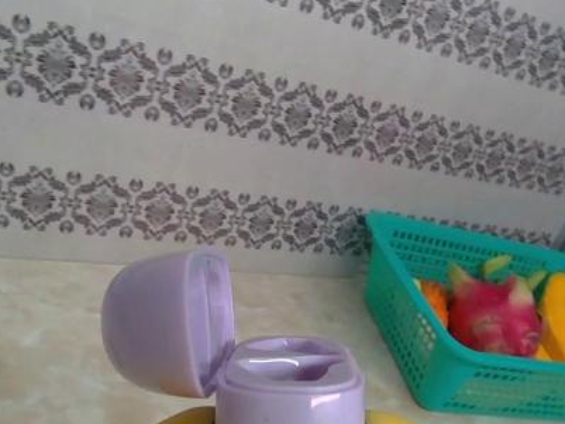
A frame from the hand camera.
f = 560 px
(1) Scanned at equal distance, which of the lid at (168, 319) or the fruit basket at (450, 382) would fill fewer pixels of a time-of-flight sensor's image?
Solution: the lid
(2) Which would take fewer copies to span the length of a table: the lid or the fruit basket at (450, 382)?
Solution: the fruit basket
(3) To set a cup down as far from the lid as possible, which side of the image should it go on, right or left?
Solution: right
